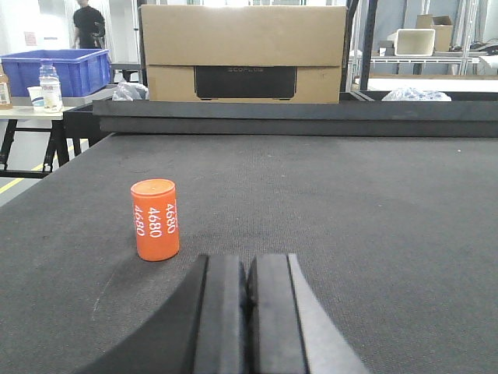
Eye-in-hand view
Q: What is the longest measurement of the orange can at (154, 195), in millimeters? A rough figure will do.
A: ~88mm
Q: Would you mind estimating how wide the orange can at (154, 195) is, in millimeters? A rough figure will do.
A: ~44mm
